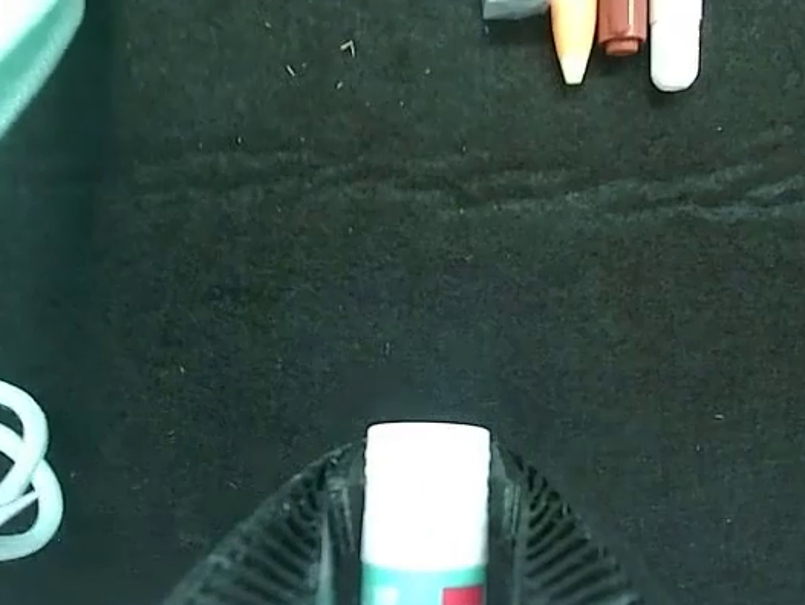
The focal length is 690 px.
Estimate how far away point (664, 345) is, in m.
0.212
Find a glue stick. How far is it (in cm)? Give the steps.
Pixel: (424, 527)
Endpoints: (363, 578), (484, 581)
Span in the image = sqrt((484 - 363)^2 + (581 - 578)^2) = 121 px
Real span ≈ 2.0 cm
Distance = focal length * real span / span in the image = 690 * 2.0 / 121 = 11.4 cm
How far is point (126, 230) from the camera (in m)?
0.204
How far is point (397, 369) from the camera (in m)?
0.212
